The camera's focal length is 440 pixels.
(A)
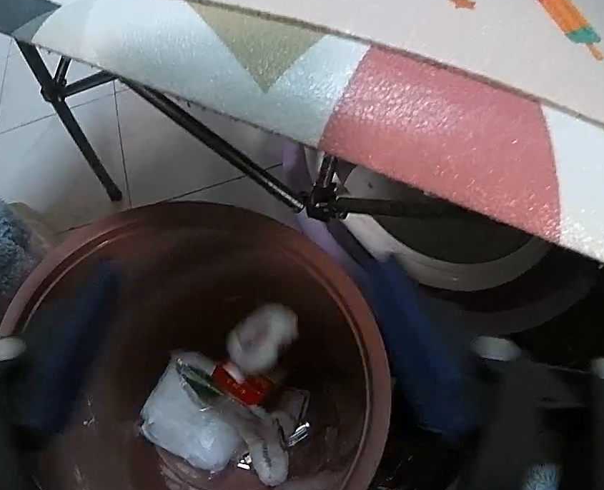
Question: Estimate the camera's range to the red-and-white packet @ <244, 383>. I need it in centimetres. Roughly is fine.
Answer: 42 centimeters or so.

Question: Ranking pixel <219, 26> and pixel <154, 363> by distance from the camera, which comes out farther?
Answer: Pixel <154, 363> is the farther one.

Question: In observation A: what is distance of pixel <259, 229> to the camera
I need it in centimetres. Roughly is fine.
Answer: 29 centimeters, roughly.

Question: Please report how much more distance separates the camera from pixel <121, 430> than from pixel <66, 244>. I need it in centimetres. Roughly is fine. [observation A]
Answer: Approximately 14 centimeters.

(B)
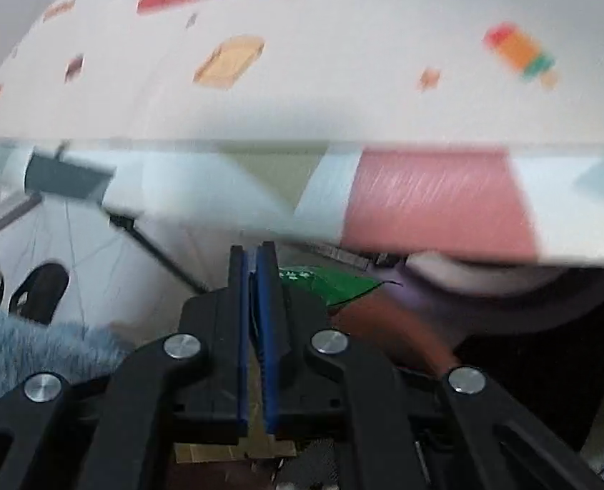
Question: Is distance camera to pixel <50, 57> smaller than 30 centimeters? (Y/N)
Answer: N

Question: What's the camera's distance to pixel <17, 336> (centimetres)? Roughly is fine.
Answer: Estimated at 32 centimeters.

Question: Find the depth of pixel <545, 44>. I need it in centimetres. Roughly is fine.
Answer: It's about 19 centimeters away.

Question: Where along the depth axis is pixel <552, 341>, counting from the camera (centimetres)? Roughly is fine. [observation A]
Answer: 44 centimeters.

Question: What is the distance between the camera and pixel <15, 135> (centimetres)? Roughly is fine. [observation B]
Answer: Close to 34 centimeters.

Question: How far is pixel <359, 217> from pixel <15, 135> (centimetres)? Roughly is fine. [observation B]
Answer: Around 33 centimeters, point to point.

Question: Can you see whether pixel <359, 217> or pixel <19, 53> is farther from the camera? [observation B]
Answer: The more distant is pixel <19, 53>.

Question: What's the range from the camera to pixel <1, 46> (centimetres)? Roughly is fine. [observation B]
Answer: Roughly 95 centimeters.

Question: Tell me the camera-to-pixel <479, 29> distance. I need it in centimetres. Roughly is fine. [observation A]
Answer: About 15 centimeters.

